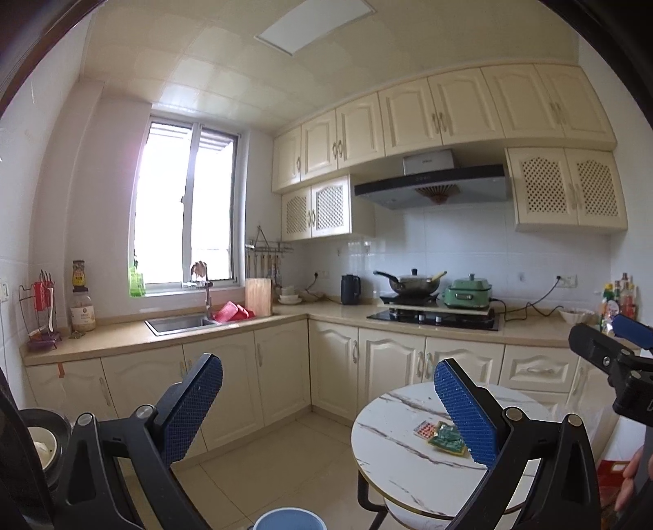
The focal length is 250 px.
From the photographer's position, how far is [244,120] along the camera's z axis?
197.3 cm

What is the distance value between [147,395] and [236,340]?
0.579 meters

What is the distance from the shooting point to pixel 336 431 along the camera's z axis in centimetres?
144.2

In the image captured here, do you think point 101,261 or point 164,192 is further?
point 164,192

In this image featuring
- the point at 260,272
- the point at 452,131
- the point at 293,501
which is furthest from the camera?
the point at 260,272

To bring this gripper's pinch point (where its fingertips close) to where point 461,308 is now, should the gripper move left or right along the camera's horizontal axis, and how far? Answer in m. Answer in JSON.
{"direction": "right", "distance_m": 0.677}

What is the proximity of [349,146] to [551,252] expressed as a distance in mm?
1530

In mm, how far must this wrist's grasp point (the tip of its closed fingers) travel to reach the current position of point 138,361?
1195

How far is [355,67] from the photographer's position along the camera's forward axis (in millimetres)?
1313

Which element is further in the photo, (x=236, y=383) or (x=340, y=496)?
(x=236, y=383)

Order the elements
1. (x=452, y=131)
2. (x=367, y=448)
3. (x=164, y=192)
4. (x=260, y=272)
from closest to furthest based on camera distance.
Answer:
(x=367, y=448) < (x=452, y=131) < (x=164, y=192) < (x=260, y=272)

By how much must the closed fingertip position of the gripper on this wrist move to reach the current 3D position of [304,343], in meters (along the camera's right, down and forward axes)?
(-0.137, 0.382, 1.618)

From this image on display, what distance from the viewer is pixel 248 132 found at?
6.745 ft

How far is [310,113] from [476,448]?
2.388 metres

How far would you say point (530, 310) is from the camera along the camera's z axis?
4.121ft

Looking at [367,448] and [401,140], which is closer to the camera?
[367,448]

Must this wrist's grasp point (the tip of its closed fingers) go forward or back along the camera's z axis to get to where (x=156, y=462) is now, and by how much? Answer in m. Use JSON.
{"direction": "back", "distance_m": 0.084}

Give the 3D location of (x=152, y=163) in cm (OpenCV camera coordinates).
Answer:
(-131.3, -90.2, 153.5)

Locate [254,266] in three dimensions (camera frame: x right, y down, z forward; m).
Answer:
(-0.567, -0.123, 2.088)

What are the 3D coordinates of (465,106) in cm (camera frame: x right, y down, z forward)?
(79.3, -99.5, 109.0)

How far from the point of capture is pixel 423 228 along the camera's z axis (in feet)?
5.834

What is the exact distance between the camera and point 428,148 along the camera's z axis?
1.285 meters

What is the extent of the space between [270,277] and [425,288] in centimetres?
127.7

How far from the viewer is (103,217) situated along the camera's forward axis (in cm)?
118.5

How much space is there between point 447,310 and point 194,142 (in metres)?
2.212

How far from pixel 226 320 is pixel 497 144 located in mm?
1862

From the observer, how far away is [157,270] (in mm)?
1573
